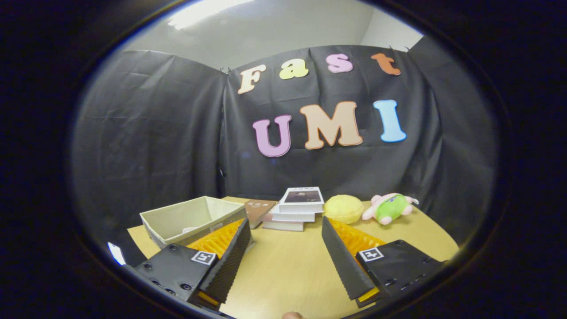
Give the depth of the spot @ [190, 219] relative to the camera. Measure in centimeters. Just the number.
35.8
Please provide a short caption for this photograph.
A gripper's two jaws extend over a table holding assorted objects in front of a black backdrop decorated with colourful letters.
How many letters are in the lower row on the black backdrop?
There are three letters in the lower row on the black backdrop.
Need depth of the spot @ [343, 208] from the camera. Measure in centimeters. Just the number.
47.9
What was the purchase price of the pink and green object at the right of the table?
The purchase price of the pink and green object cannot be determined from the photograph.
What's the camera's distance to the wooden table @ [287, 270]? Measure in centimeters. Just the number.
27.1
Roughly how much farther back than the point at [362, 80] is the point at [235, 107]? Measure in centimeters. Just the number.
34.5
